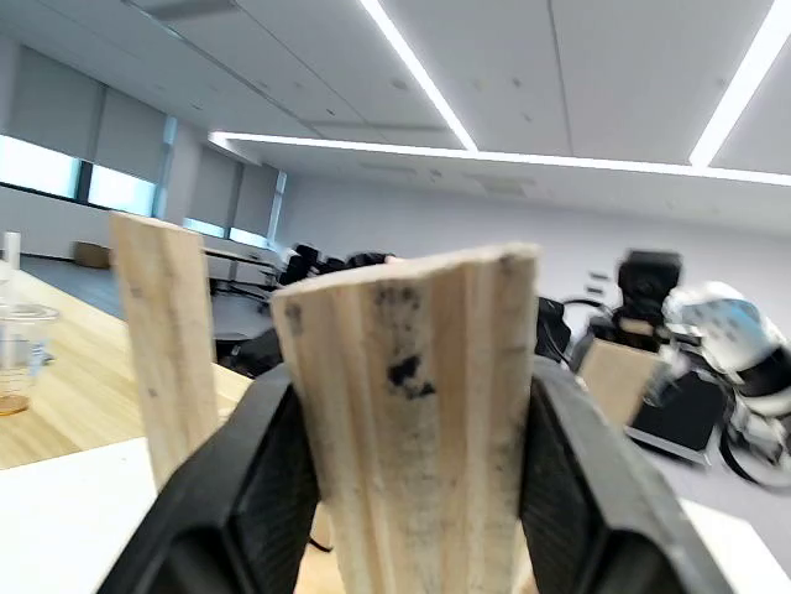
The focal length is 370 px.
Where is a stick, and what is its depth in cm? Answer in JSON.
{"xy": [410, 353], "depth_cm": 6.2}
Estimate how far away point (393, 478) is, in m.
0.07
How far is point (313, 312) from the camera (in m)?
0.07
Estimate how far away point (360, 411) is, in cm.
6.7
